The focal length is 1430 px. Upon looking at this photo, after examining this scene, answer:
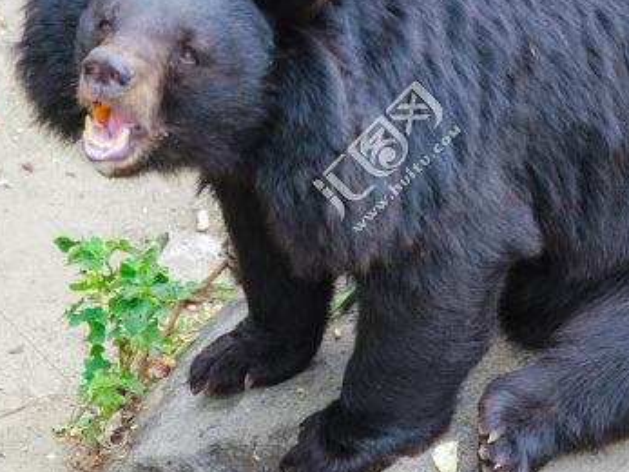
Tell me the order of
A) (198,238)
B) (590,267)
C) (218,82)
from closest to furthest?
(218,82)
(590,267)
(198,238)

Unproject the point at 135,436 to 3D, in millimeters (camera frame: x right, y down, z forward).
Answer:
(-572, 638, 4659)

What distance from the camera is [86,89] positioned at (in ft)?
10.3

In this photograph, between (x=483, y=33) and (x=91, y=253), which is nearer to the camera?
(x=483, y=33)

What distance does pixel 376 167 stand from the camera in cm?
332

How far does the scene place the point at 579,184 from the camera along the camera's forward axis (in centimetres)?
376

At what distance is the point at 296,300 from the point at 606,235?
0.90 m

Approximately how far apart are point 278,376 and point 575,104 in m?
1.22

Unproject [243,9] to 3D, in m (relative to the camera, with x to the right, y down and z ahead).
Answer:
(-0.16, -0.52, 3.27)

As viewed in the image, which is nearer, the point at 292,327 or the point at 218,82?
the point at 218,82

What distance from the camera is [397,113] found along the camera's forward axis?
3.35 meters

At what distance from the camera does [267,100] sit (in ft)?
10.9

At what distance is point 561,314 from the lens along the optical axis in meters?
3.99

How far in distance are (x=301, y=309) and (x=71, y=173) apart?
7.16 feet

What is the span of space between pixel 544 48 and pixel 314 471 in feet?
4.22

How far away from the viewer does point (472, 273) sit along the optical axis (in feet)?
11.6

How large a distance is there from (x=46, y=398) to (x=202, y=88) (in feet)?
7.03

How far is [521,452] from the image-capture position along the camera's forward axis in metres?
3.66

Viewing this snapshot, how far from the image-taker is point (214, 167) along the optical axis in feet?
11.2

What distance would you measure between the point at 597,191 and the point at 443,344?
60 cm

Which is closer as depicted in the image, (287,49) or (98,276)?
(287,49)

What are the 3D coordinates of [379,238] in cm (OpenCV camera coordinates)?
(16, 1, 341)

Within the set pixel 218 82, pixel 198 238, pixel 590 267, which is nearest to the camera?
pixel 218 82
